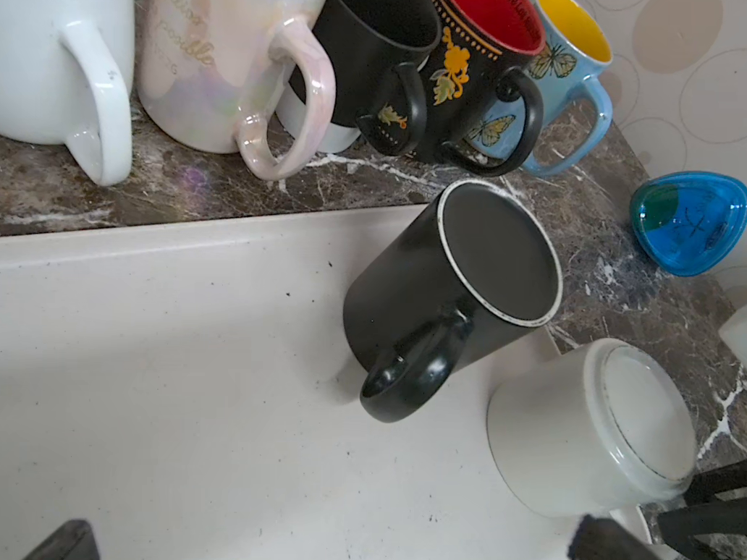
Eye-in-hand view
Input: If the black mug at (457, 290) were moved to the other side of the plain white ceramic mug at (27, 7), which way would it travel in the picture, left or right?
(1) left (2) right
Output: 1
Input: Camera's view: is rightward or leftward the way to push the black mug at (457, 290) so it ends up touching the plain white ceramic mug at (27, 7)?
(1) leftward (2) rightward
Output: 1
Input: With y measured upward from the image's bottom edge, is the y of the plain white ceramic mug at (27, 7) less than the y of the black mug at (457, 290)?
(1) no (2) yes
Output: 1
